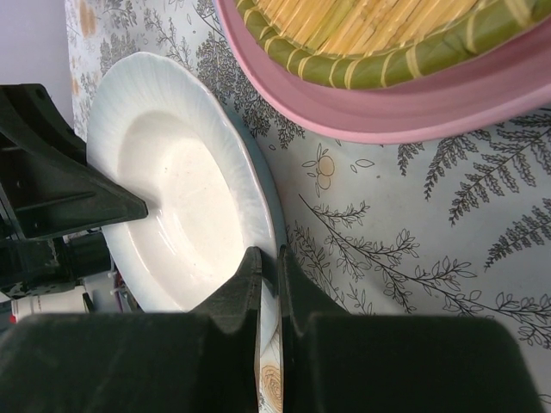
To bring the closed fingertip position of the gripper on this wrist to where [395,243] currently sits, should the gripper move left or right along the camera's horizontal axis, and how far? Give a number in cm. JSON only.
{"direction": "right", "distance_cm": 5.1}

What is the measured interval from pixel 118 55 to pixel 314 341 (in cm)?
40.9

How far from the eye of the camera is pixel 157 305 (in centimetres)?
24.5

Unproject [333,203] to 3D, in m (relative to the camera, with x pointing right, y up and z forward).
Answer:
(0.028, 0.003, 0.161)

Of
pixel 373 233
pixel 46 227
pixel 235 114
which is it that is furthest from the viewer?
pixel 46 227

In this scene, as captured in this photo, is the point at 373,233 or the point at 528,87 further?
the point at 373,233

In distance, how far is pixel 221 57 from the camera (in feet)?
0.694

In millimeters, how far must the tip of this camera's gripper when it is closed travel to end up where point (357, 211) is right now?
42

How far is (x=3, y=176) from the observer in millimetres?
211

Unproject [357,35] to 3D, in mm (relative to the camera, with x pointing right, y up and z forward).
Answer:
(25, 52, 101)

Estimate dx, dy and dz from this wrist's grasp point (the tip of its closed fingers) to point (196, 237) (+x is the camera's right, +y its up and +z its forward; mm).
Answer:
(-53, 0, 84)

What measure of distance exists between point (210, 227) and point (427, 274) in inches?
5.29

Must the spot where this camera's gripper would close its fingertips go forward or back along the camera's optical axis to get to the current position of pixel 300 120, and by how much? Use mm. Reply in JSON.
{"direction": "back", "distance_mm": 31}

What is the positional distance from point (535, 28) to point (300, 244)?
13.7cm

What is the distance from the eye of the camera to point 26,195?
222 millimetres

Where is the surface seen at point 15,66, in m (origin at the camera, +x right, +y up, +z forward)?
(-0.426, 0.236, 0.549)

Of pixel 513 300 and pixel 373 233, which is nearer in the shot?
pixel 513 300

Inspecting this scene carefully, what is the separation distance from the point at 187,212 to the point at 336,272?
4.53 inches

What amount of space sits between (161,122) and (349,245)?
129 mm

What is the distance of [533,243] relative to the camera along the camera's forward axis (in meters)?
0.101

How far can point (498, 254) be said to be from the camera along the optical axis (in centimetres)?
10.9

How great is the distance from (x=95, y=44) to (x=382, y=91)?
45.1 centimetres

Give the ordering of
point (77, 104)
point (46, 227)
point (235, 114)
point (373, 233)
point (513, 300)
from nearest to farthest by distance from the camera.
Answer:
point (513, 300) → point (373, 233) → point (235, 114) → point (46, 227) → point (77, 104)

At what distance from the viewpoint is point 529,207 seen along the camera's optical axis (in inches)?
3.96

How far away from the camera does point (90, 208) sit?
232 millimetres

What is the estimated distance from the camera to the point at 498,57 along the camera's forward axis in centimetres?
7.0
